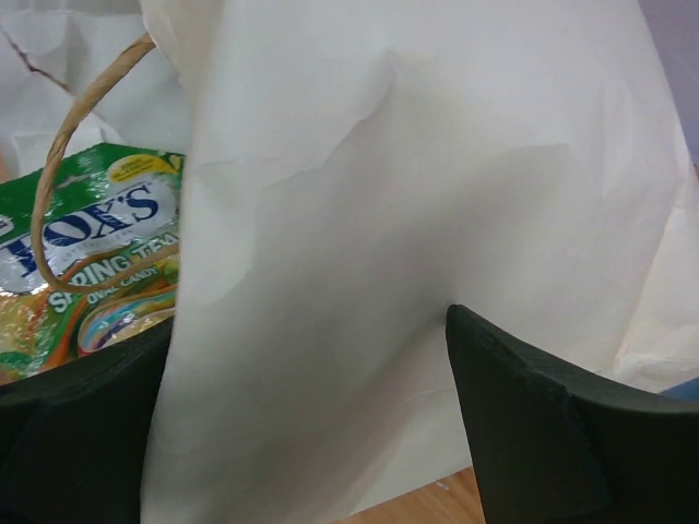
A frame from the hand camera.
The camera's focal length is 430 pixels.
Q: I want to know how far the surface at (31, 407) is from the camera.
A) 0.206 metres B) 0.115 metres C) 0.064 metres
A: C
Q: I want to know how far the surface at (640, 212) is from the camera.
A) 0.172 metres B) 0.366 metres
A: A
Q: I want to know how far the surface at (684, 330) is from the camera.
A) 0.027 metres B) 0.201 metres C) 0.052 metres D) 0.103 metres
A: B
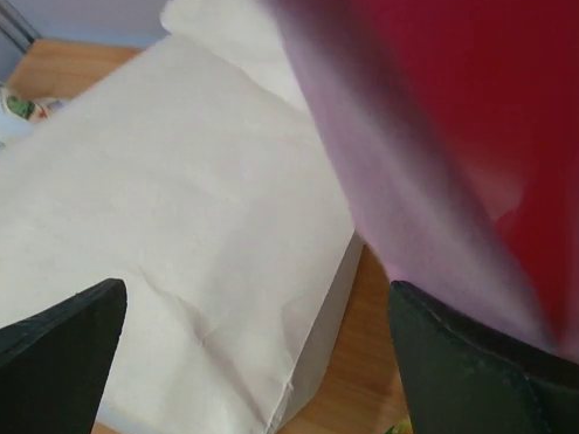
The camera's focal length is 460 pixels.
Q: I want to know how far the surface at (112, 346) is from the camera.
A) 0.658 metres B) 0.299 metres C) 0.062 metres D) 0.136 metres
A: D
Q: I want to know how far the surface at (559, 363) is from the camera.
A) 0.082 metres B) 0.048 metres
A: A
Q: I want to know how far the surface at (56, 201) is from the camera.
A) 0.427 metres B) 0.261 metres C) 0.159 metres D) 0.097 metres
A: B
